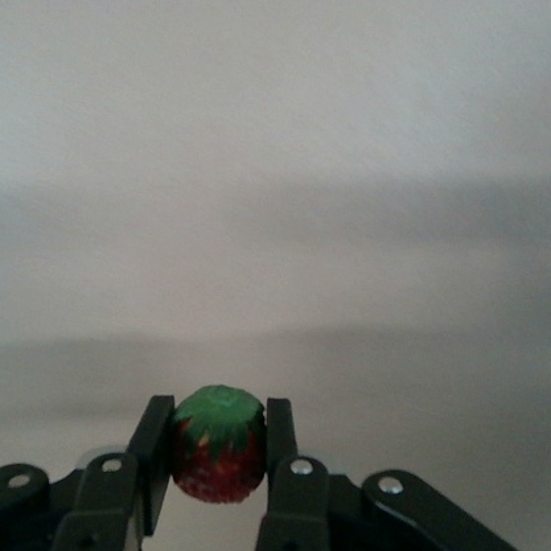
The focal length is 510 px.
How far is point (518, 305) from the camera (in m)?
0.253
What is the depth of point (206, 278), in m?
0.237
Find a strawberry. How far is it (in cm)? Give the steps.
Position in the image: (218, 422)
Opposite edges: (218, 386), (218, 502)
Size in pixels = 502 - 386 = 116 px
Actual size: about 3.2 cm
Distance from the camera = focal length * actual size / size in pixels = 510 * 3.2 / 116 = 14.1 cm
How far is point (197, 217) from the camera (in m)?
0.232
